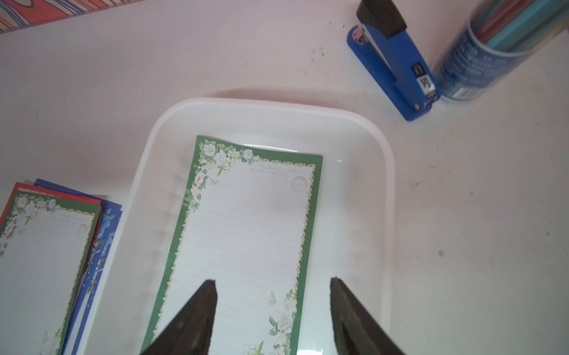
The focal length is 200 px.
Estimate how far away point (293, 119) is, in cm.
21.5
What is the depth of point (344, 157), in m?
0.236
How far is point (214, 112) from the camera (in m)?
0.235
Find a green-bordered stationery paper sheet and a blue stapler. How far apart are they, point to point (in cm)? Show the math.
Green-bordered stationery paper sheet: at (244, 228), depth ≈ 25.3 cm
Blue stapler: at (380, 42), depth ≈ 25.1 cm
Difference in the image plane ≈ 27.9 cm
Depth difference = 25.3 - 25.1 = 0.2 cm
Distance = √(difference in the image plane² + depth difference²) = √(27.9² + 0.2²) = 27.9 cm
